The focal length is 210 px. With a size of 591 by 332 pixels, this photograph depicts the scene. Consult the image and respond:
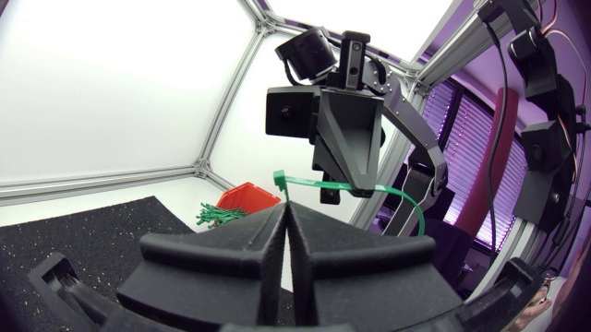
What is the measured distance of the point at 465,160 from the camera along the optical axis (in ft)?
6.413

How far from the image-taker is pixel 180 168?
794mm

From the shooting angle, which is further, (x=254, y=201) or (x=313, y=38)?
(x=254, y=201)

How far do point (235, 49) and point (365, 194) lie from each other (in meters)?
0.866

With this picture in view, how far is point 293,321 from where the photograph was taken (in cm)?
34.1

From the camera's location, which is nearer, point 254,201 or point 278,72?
point 254,201

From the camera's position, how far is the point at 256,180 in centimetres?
87.5

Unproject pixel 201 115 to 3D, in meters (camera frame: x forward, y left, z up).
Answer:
(0.811, 0.353, 0.145)

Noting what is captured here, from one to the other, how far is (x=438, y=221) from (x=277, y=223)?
1067 mm

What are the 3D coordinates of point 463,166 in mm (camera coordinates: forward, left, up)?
(1969, -2245, -201)

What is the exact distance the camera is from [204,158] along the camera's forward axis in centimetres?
90.6

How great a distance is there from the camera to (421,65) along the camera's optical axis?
0.602 m

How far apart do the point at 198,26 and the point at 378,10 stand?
1.825ft

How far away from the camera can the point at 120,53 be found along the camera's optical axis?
1.181 feet

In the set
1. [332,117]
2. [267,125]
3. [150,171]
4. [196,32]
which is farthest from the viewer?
[150,171]

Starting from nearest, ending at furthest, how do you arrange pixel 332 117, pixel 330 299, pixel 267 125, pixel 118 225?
pixel 330 299, pixel 332 117, pixel 267 125, pixel 118 225

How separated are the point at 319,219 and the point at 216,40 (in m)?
0.783

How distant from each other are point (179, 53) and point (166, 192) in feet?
1.542

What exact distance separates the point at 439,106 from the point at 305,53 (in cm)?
262.8

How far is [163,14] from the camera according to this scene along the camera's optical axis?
0.412 m

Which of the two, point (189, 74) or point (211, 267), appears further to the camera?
point (189, 74)

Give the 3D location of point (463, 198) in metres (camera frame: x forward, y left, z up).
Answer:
(1.952, -2.285, -0.624)

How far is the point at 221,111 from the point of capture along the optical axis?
0.885 metres
